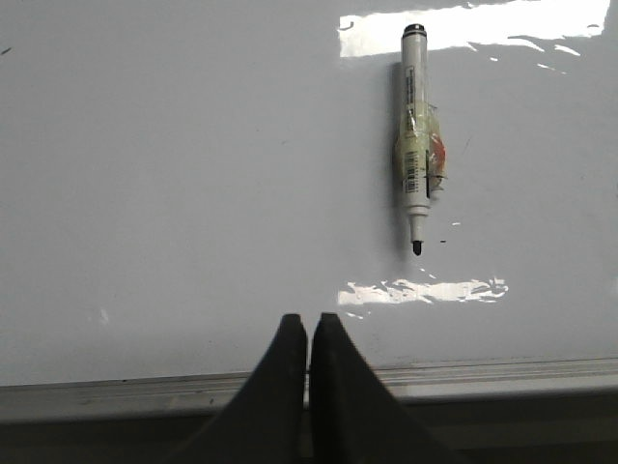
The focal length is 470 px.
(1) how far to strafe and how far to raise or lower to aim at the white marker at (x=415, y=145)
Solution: Aligning the claw with the white marker at (x=415, y=145) in the tool frame takes 62 millimetres to the right and 14 millimetres up.
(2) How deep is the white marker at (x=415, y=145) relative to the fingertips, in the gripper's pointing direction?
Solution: Looking down the gripper's axis, the fingertips are behind the white marker at (x=415, y=145) by 164 millimetres.
